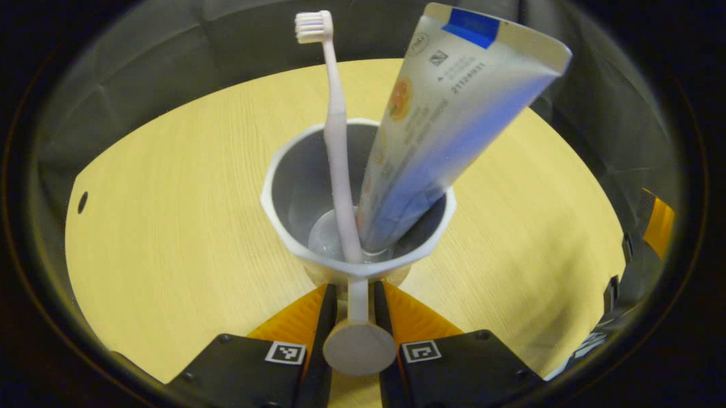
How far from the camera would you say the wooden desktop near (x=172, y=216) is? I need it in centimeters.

20.8

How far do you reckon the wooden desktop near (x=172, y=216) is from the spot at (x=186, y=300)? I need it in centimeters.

13.1

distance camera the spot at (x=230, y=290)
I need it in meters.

0.180

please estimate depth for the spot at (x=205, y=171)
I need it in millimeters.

238

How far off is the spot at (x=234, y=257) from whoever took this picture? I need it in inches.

7.7

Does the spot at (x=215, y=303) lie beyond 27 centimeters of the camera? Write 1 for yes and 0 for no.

0

